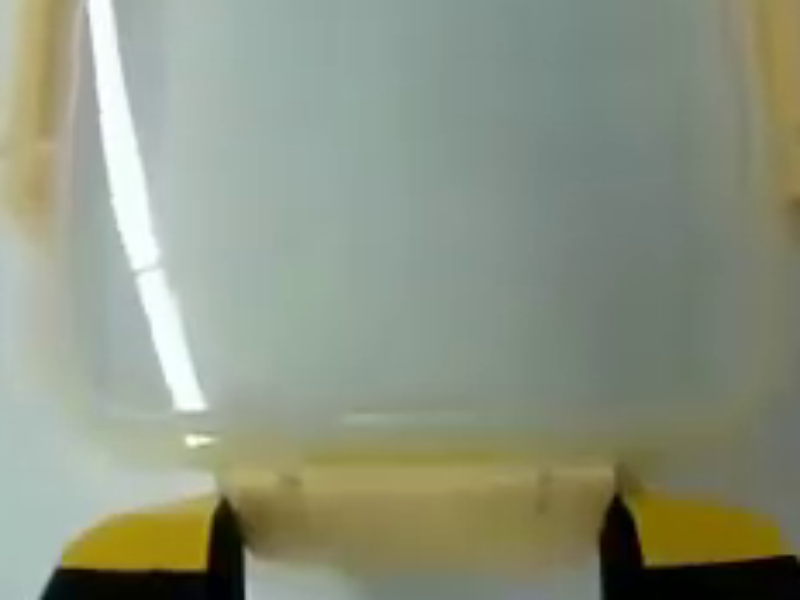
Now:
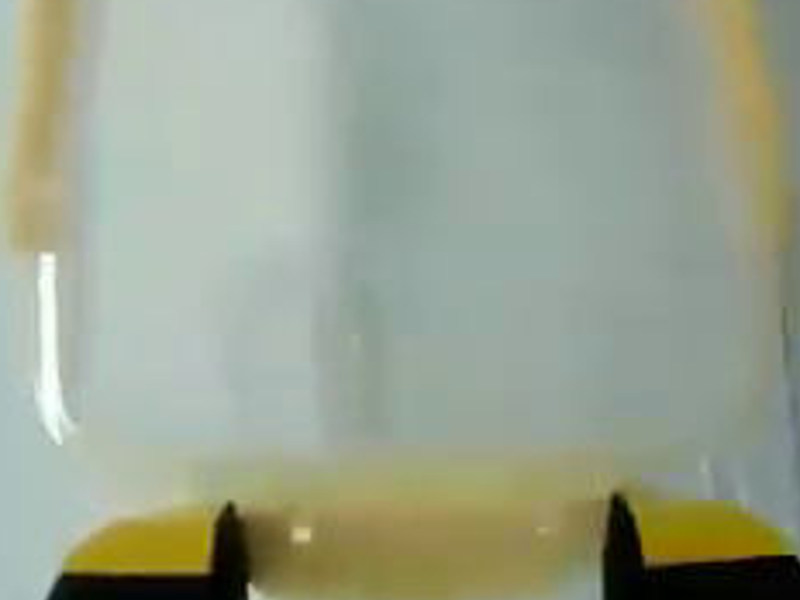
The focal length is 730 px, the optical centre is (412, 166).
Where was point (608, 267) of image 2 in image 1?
out of view
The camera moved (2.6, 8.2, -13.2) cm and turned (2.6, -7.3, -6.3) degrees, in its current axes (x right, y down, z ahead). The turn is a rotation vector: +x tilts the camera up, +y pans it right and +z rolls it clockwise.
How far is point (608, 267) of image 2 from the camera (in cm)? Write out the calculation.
In image 1: out of view, so can't triangulate
Depth by eye ≈ 20.3 cm
